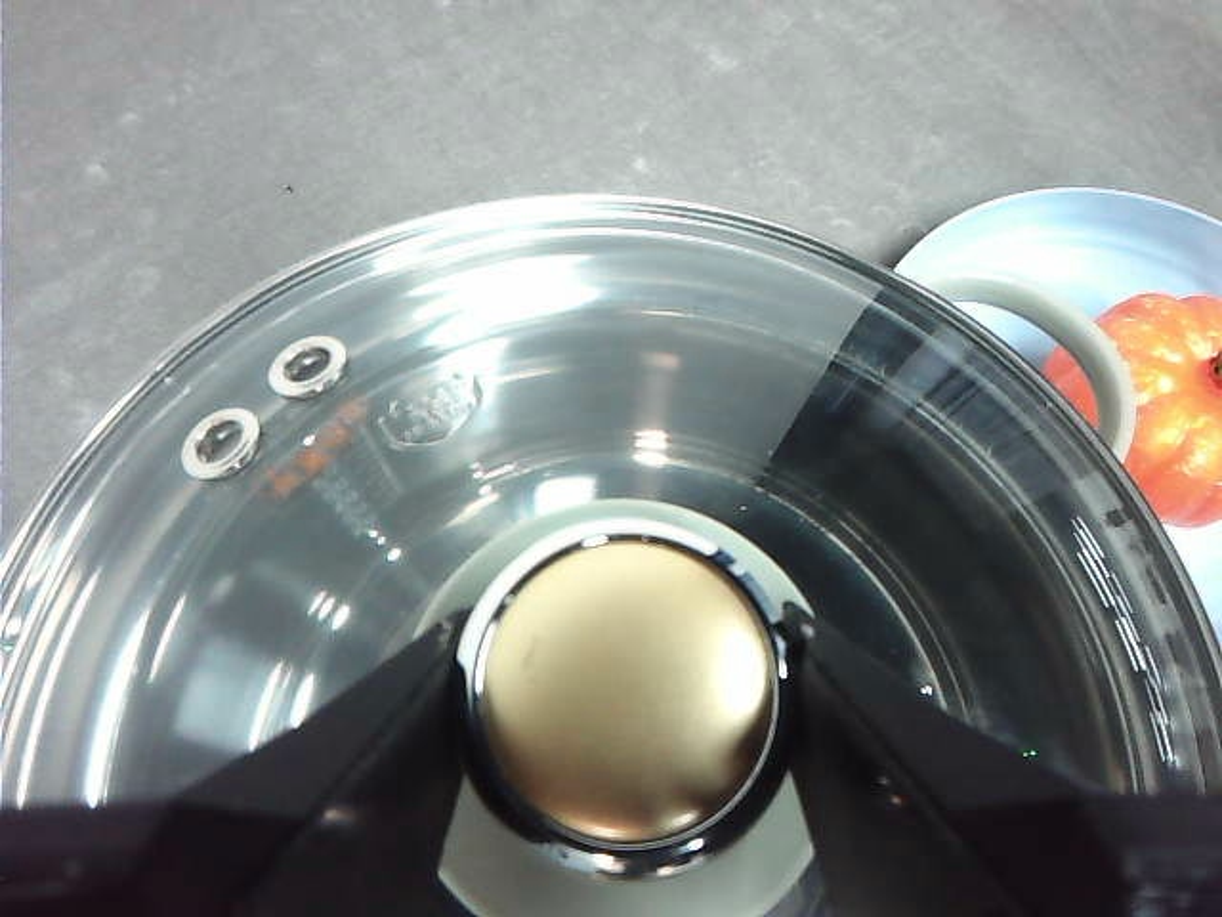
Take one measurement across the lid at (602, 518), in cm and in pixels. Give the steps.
True size ≈ 21.3 cm
Opposite edges: (31, 518), (1152, 518)
Size in pixels = 1152 − 31 = 1121 px
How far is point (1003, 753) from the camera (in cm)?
8.7
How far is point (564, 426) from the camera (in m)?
0.192
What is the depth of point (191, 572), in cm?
17.2
